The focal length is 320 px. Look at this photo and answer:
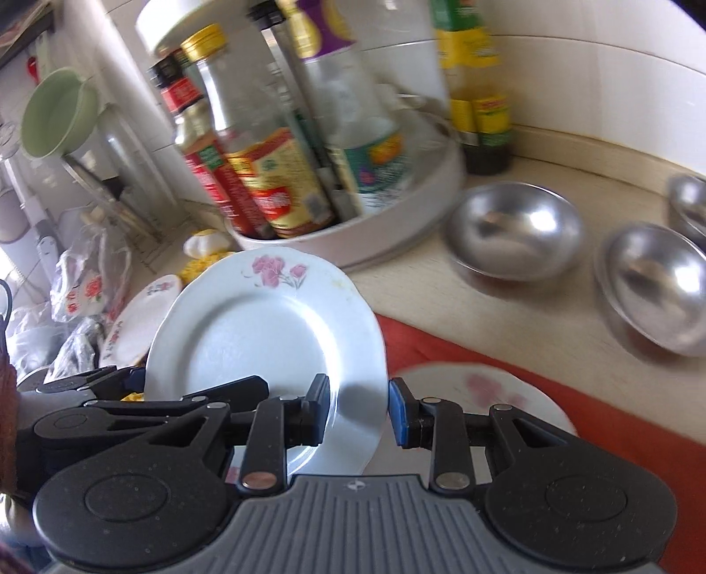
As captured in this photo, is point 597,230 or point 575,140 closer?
point 597,230

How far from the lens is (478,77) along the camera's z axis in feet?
0.863

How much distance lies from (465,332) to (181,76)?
331 mm

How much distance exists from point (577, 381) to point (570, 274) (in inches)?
3.91

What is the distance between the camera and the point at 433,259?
0.300 meters

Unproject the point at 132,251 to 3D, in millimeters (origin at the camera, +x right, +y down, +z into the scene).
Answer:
(-389, -93, 474)

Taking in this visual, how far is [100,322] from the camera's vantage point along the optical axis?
449 millimetres

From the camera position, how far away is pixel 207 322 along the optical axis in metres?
0.189

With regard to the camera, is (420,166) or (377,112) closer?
(377,112)

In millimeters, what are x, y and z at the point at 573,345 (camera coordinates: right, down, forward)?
(159, 30, 201)

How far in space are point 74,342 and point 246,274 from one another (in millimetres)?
351

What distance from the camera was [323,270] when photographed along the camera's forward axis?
0.560 feet

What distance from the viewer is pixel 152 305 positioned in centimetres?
39.9

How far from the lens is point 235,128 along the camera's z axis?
0.732ft

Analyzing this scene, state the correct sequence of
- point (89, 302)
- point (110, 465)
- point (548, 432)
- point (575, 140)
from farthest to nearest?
point (89, 302)
point (575, 140)
point (548, 432)
point (110, 465)

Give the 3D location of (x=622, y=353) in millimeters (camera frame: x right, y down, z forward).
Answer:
(195, 35, 180)

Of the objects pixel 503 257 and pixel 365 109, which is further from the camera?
pixel 503 257

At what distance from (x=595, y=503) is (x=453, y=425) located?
44mm

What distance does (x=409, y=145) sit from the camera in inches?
12.93

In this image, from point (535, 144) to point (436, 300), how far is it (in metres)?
0.263

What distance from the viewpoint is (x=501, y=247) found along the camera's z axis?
248 mm

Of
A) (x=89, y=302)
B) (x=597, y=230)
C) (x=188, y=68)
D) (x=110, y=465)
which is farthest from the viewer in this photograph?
(x=89, y=302)

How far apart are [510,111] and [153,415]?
1.526ft
